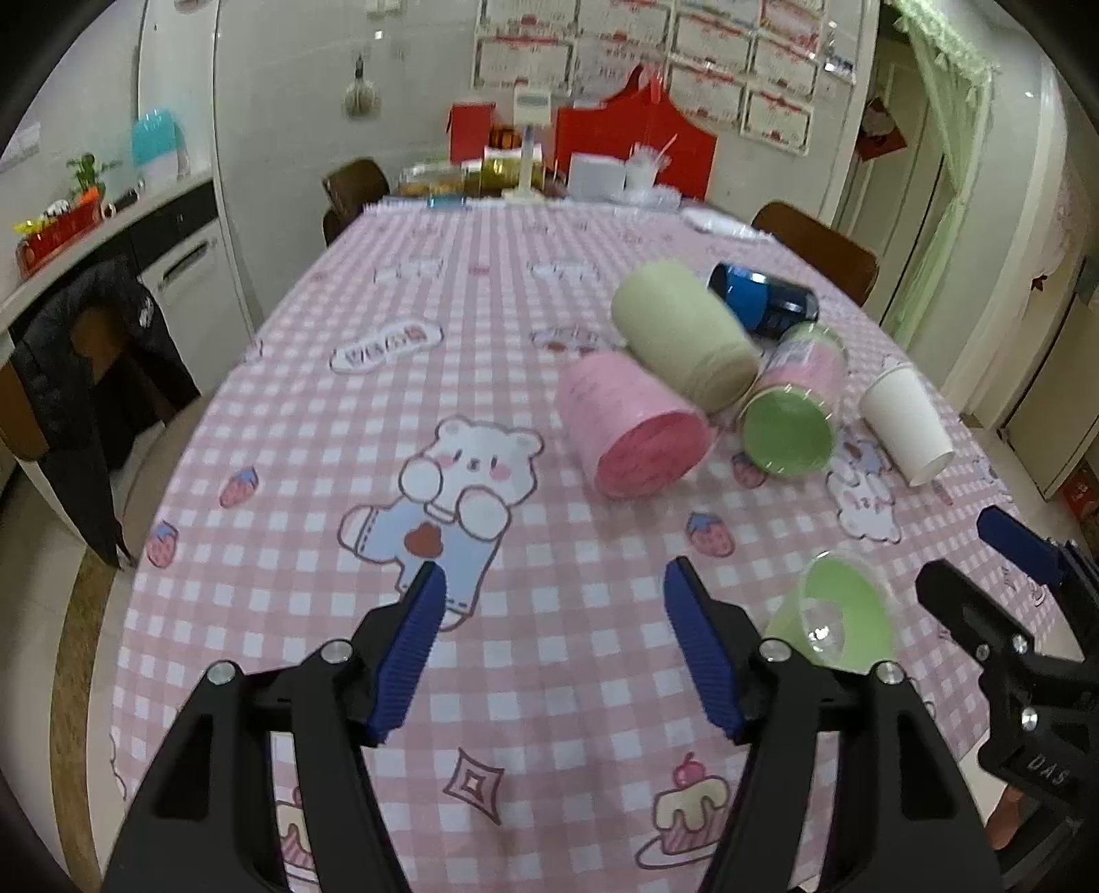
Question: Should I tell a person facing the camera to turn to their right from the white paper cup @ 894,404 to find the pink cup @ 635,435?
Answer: Yes

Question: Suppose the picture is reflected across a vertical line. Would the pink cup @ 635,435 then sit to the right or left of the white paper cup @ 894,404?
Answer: Right

